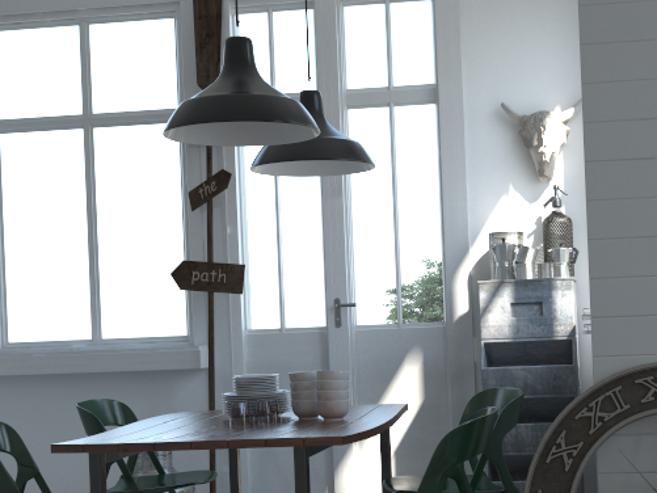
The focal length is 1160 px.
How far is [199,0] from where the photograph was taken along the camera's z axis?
7212 millimetres

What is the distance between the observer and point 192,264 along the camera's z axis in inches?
275

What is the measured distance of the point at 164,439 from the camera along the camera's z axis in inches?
171

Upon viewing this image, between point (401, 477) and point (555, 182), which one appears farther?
point (555, 182)

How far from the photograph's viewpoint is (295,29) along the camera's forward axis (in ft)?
23.6

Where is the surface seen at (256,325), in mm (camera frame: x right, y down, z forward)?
(-433, 484, 7147)

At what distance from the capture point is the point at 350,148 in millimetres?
5924

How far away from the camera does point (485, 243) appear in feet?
22.2

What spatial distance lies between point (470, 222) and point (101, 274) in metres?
2.32

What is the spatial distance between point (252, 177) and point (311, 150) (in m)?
1.41

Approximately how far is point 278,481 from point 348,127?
2176mm

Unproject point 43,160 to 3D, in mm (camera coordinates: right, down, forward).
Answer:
(-1750, -525, 7523)

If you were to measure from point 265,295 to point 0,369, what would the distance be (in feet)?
5.44

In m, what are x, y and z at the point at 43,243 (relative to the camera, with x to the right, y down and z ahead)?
(-1.75, -0.01, 7.50)

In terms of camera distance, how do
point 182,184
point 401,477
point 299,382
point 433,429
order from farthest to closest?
point 182,184 → point 433,429 → point 401,477 → point 299,382

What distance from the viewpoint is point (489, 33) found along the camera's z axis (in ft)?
22.5

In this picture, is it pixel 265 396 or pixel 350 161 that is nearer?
pixel 265 396

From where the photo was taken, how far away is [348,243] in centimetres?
699

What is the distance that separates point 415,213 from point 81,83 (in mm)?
2241

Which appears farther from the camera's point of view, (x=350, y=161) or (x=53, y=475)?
(x=53, y=475)

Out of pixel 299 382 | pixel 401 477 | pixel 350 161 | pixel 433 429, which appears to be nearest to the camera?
pixel 299 382

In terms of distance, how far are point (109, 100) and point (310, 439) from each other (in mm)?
3891

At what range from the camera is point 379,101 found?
276 inches
